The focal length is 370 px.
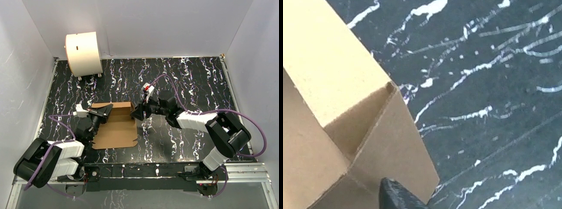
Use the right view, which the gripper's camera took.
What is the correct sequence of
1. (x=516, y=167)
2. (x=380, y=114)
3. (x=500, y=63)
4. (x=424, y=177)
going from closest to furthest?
(x=380, y=114) → (x=424, y=177) → (x=516, y=167) → (x=500, y=63)

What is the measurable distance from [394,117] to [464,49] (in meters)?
0.159

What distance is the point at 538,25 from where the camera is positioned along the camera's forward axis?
0.288 m

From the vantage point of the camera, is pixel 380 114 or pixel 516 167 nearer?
pixel 380 114

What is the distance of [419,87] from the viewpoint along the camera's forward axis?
28.2 cm

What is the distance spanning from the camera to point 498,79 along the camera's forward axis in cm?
27.4

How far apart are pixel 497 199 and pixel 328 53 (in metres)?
0.147

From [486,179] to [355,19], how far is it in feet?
0.569

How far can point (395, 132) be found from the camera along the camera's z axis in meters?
0.148

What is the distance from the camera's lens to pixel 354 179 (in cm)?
13.3

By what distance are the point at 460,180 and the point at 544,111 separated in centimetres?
6.8

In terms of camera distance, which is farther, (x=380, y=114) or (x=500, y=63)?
(x=500, y=63)

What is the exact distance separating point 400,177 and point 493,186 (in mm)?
88

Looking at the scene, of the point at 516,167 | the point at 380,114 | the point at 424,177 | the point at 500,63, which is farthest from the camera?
the point at 500,63

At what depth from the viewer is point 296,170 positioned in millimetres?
267

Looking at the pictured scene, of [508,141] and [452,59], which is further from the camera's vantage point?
[452,59]

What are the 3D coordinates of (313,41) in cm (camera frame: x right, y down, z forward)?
(-4.3, -2.5, 14.6)

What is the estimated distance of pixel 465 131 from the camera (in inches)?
10.28

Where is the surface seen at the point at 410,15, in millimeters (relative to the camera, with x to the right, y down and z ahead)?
(-11, -72, 314)

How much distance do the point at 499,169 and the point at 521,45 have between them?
0.296 ft

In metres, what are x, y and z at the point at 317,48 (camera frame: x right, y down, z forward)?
(-0.041, -0.022, 0.144)

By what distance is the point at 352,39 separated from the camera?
0.476 feet

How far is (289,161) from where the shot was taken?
0.892ft
